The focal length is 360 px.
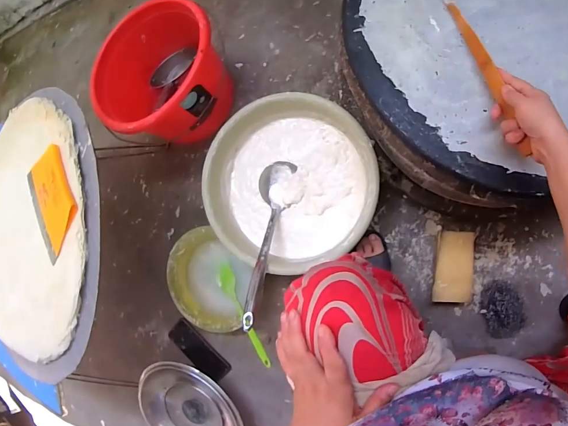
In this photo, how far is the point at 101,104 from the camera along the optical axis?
0.689 metres

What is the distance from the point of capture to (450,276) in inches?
24.73

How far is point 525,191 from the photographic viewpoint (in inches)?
15.80

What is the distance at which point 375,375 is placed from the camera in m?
0.339

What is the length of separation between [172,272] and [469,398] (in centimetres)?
65.2

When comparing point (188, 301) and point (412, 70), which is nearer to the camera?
point (412, 70)

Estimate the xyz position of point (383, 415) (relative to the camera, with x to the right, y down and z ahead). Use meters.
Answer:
(0.079, 0.199, 0.296)

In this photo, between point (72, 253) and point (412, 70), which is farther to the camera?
point (72, 253)

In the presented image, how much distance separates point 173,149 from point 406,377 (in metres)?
0.760

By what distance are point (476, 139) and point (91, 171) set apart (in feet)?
1.979

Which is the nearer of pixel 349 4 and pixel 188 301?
pixel 349 4

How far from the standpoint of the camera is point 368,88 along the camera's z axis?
0.474 meters

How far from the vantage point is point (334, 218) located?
69.8 centimetres

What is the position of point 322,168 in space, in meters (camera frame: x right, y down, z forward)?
(0.078, -0.089, 0.713)

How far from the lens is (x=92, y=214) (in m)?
0.527

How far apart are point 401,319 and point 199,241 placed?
20.75 inches

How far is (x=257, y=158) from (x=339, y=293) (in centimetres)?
46.7

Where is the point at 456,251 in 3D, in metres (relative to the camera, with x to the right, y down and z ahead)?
(0.329, 0.085, 0.635)

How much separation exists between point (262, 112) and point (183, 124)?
164 mm

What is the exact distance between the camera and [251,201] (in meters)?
0.756

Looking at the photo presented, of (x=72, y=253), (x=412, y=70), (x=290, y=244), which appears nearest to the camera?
(x=412, y=70)

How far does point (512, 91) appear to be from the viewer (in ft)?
1.188

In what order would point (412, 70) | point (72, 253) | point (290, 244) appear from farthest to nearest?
point (290, 244) > point (72, 253) > point (412, 70)
